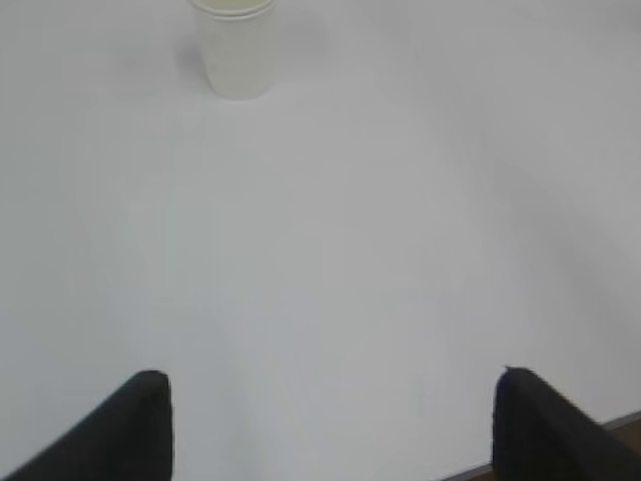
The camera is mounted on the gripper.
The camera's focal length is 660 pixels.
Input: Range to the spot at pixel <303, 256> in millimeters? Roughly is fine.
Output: 431 millimetres
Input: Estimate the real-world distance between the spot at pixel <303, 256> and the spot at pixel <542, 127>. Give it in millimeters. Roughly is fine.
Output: 219 millimetres
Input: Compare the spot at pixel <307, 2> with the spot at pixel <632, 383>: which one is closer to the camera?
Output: the spot at pixel <632, 383>
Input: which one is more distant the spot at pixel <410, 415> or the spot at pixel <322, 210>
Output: the spot at pixel <322, 210>
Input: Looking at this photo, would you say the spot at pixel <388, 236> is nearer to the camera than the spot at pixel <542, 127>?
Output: yep
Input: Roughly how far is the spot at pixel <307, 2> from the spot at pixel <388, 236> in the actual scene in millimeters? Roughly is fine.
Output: 281 millimetres
